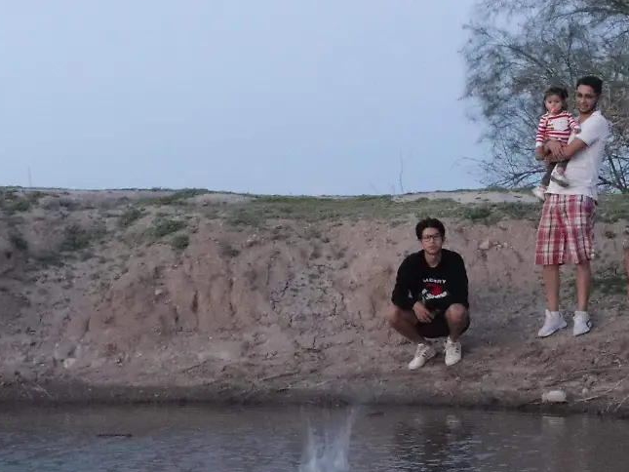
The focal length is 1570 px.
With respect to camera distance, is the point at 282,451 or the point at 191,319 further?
the point at 191,319

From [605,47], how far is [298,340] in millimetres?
15323

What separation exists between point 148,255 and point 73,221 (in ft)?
3.94

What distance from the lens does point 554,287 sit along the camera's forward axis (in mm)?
12414

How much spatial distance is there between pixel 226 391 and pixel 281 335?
2.93 ft

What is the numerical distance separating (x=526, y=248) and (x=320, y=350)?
2107mm

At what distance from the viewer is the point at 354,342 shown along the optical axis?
42.8ft

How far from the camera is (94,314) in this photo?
14.1 meters

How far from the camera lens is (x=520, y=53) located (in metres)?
27.7

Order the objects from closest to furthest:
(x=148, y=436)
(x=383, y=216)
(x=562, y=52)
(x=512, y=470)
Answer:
1. (x=512, y=470)
2. (x=148, y=436)
3. (x=383, y=216)
4. (x=562, y=52)

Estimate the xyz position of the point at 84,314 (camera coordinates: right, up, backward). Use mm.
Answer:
(-1968, -683, -14077)

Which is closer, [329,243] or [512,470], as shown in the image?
[512,470]

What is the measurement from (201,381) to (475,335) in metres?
2.24

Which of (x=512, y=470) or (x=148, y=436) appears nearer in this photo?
(x=512, y=470)

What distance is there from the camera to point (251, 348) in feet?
43.7

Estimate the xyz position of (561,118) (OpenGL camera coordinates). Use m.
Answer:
(1.89, 0.91, -11.97)

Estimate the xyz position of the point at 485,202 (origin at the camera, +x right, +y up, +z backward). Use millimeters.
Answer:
(1601, 320, -14770)

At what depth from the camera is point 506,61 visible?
91.5ft

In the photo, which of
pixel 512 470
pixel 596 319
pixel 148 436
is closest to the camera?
pixel 512 470

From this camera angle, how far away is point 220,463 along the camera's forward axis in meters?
9.27

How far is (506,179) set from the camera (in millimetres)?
26439

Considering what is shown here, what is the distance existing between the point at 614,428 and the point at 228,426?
2.68 meters

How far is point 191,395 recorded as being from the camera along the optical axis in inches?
502
